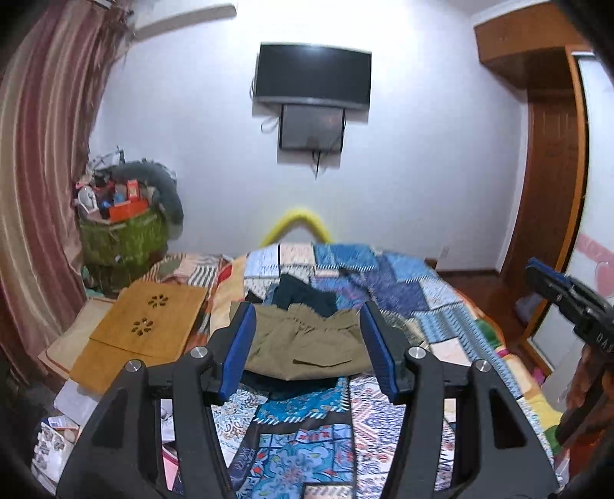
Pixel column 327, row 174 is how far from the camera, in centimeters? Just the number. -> 150.7
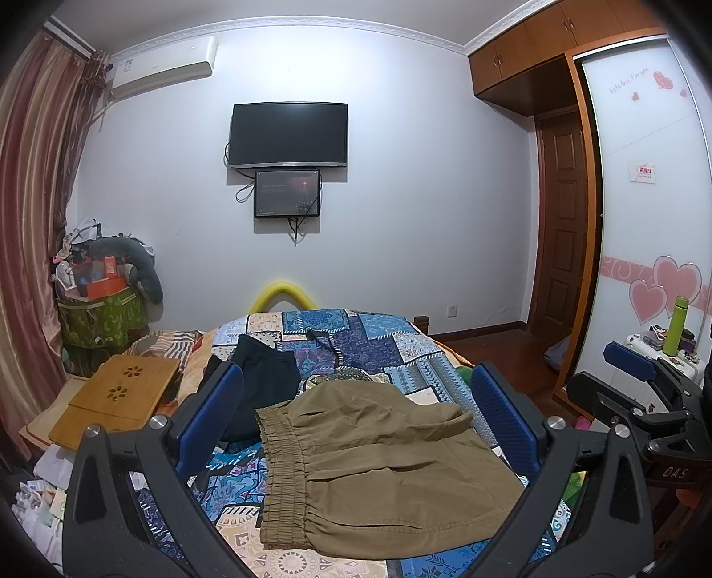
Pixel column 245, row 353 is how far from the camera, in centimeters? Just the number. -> 67.0
